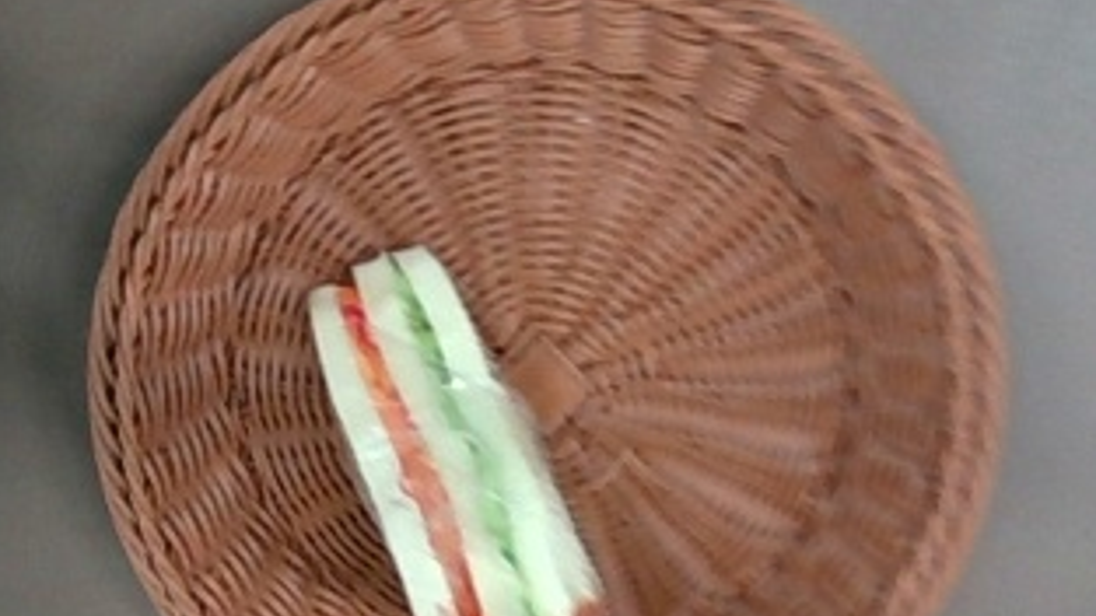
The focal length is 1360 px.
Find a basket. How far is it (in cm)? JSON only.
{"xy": [817, 229], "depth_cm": 45.4}
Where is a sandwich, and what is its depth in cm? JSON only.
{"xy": [453, 474], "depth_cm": 41.1}
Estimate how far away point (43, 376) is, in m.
0.50
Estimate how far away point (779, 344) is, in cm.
46.6
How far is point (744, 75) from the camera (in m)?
0.42
